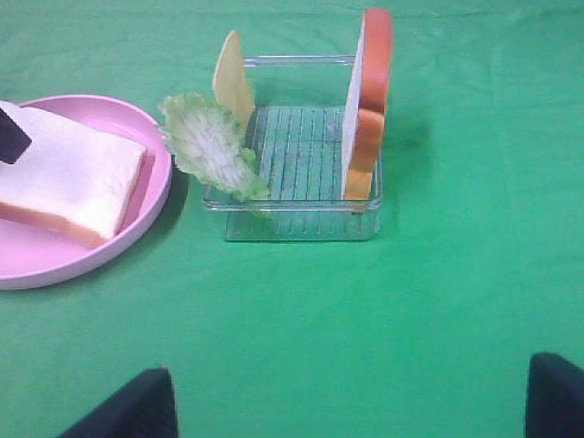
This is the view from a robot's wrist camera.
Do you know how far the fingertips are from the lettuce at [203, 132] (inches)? Around 14 in to the lettuce at [203, 132].
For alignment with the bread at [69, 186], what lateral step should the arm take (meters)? Approximately 0.21 m left.
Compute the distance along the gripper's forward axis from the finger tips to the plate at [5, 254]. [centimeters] 33 cm ahead.
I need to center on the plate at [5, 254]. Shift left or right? That's left.
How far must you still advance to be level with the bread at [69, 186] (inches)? Approx. 14 in.
